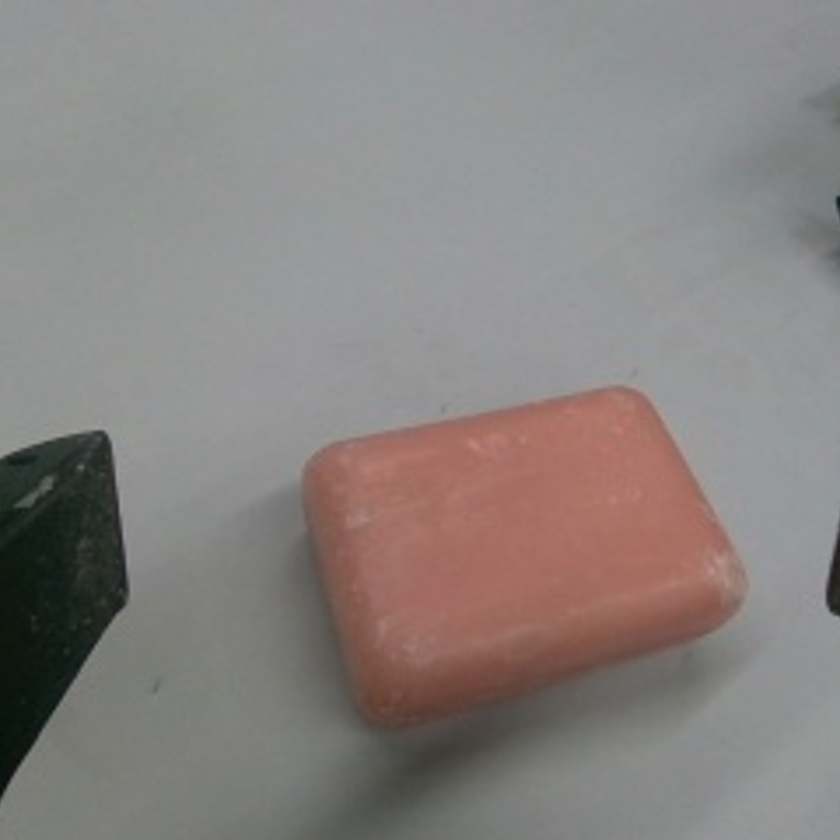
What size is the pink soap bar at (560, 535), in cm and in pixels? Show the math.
Physical span ≈ 7.6 cm
Endpoints: (331, 595), (706, 497)
Span in pixels = sqrt((706 - 331)^2 + (595 - 497)^2) = 388 px
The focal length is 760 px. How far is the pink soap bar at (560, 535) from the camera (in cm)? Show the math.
Depth = focal length * physical span / span in pixels = 760 * 7.6 / 388 = 14.9 cm
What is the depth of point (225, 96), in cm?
25.2
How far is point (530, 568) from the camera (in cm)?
13.7
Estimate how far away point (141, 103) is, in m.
0.245
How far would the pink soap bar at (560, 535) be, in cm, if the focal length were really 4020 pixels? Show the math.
Depth = focal length * physical span / span in pixels = 4020 * 7.6 / 388 = 78.7 cm
